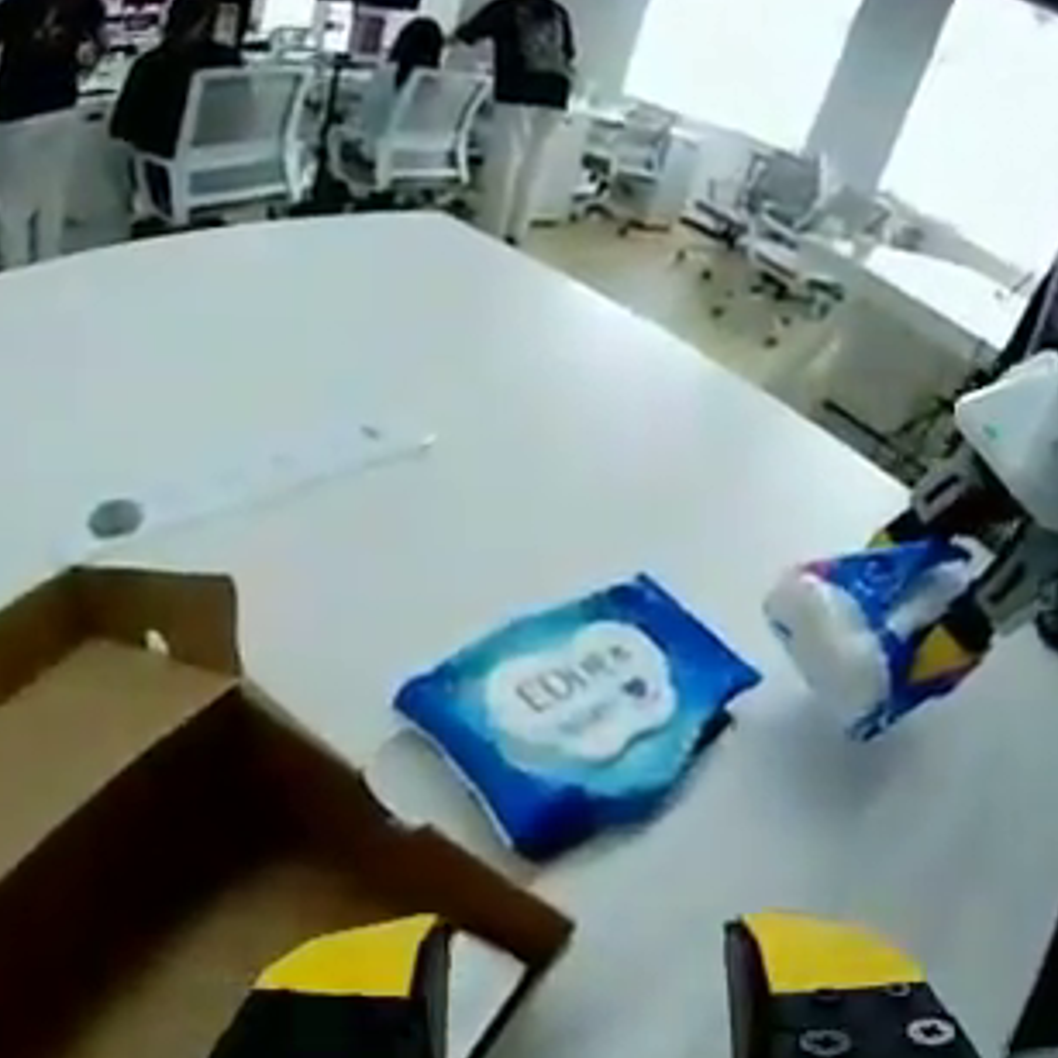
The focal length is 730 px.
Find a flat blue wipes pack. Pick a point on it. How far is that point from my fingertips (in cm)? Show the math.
Where the fingertips would meet: at (581, 885), depth ≈ 12.4 cm
Flat blue wipes pack: at (570, 704), depth ≈ 36.3 cm
Forward = object depth - fingertip depth = 36.3 - 12.4 = 23.9 cm
Right of the fingertips ≈ -1.0 cm
Down from the fingertips ≈ 0.0 cm
Straight-line distance = √(forward² + right² + down²) = √(23.9² + (-1.0)² + 0.0²) = 23.9 cm
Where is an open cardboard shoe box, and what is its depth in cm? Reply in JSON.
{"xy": [18, 887], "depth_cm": 17.2}
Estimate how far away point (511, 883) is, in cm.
22.4
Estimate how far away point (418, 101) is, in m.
2.40
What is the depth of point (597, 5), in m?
4.14
